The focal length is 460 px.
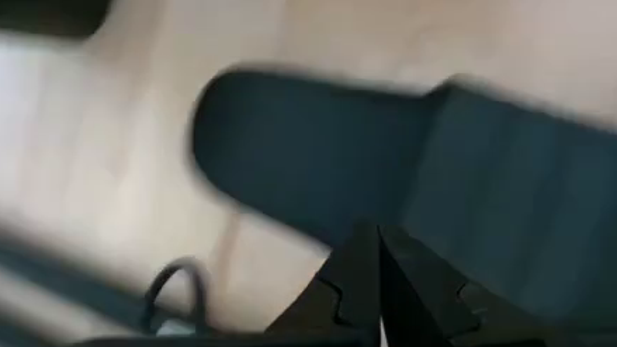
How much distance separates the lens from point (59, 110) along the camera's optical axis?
0.333m

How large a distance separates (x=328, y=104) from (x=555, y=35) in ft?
0.397

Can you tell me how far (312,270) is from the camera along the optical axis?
26.1cm

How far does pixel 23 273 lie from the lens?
33.9cm

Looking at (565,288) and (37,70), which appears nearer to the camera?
(565,288)

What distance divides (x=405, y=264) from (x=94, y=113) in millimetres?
297

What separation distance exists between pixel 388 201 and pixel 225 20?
15.2 cm

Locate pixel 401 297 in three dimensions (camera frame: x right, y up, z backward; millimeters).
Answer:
(17, -22, -82)

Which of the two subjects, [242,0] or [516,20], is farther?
[242,0]

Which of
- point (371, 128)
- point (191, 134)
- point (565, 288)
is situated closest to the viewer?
point (565, 288)

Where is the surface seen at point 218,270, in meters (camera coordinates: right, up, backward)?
(-0.054, -0.059, -0.284)

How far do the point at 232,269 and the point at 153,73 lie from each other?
0.137 m

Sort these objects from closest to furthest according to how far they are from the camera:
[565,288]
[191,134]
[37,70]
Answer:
[565,288] → [191,134] → [37,70]

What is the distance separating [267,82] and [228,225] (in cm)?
9.0

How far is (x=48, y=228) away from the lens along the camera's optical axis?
1.102 ft

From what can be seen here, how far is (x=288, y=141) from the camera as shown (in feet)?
0.858

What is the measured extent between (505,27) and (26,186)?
0.341 m

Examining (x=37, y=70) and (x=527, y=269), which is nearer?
(x=527, y=269)

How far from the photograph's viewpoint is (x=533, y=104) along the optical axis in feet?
0.715

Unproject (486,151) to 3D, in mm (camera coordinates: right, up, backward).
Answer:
(85, 11, -212)

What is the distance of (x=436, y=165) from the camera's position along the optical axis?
0.727ft

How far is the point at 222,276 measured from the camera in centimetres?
28.3

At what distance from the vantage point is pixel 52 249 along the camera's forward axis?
0.334 meters
